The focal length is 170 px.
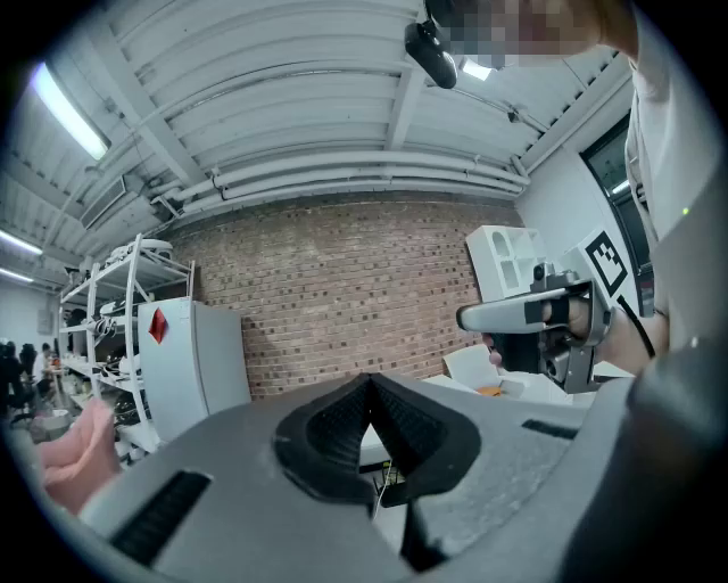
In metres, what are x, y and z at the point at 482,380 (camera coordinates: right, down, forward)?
(1.017, 0.794, 1.207)

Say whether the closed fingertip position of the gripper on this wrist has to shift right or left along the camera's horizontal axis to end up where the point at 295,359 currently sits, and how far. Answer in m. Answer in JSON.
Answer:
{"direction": "left", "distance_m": 0.552}

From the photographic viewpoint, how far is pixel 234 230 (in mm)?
1374

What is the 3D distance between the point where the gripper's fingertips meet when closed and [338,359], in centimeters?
127.9

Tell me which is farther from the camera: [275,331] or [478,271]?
[478,271]

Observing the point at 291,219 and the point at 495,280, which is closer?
the point at 495,280

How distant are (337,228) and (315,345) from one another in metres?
1.022

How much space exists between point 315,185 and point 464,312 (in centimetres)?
161.9

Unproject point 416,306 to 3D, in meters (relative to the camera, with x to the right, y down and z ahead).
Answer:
(0.444, 0.152, 1.428)

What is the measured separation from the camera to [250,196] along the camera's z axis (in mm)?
1253

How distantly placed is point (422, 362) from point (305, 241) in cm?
144.2

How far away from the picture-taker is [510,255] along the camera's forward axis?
1.286 m

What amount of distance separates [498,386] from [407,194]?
2.069 meters

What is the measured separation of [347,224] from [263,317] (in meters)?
1.079

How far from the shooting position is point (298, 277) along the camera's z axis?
1361mm

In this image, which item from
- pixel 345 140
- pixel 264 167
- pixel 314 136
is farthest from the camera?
pixel 345 140

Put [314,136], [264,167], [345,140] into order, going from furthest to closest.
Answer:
[345,140], [314,136], [264,167]

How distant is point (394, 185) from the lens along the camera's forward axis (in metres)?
1.607

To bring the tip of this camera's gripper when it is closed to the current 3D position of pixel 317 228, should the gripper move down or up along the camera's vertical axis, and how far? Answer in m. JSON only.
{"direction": "up", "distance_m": 0.601}

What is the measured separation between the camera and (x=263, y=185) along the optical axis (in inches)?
47.45

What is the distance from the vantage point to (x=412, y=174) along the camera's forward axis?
142.4cm

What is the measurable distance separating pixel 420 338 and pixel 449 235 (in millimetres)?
1087

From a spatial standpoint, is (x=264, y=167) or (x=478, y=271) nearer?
(x=264, y=167)

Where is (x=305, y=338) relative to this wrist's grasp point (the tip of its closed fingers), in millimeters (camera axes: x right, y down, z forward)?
(-473, 336, 1163)

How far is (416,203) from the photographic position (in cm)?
165.7

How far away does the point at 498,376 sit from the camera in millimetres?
1206

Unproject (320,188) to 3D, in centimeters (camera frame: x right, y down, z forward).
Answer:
(-40.4, -91.2, 139.9)
